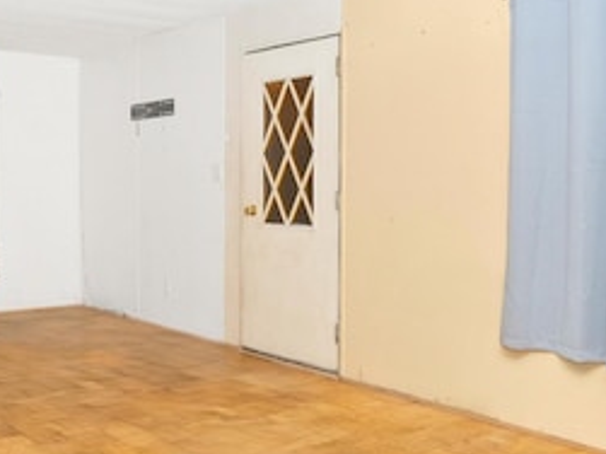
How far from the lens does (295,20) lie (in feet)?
15.8

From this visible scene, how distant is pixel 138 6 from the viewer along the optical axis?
4.89m

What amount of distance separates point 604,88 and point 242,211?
2.54 meters

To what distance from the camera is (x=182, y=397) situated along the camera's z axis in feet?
13.8

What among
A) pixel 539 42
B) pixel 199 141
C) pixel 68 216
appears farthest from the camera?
pixel 68 216

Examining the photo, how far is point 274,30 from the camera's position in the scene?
4.95 m

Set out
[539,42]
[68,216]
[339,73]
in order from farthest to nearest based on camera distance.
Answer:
[68,216], [339,73], [539,42]

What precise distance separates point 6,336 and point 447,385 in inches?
125

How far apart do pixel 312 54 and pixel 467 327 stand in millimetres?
1823

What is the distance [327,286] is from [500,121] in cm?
148

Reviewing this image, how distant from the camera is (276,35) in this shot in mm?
4935

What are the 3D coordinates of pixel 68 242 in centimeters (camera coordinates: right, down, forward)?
(-220, 16, 689)

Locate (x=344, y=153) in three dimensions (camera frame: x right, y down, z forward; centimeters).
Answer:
(22, -45, 459)

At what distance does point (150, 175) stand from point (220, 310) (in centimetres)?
131

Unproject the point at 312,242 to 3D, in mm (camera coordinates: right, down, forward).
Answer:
(34, 83, 4843)

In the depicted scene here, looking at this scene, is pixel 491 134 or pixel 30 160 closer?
pixel 491 134

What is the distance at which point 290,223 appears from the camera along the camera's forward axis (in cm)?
498

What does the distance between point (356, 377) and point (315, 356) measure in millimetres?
332

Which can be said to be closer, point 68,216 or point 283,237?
point 283,237

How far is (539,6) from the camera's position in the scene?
11.9 feet

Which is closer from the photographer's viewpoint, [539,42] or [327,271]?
[539,42]

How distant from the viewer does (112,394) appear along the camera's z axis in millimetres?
4169

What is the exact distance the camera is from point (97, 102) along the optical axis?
6.61m
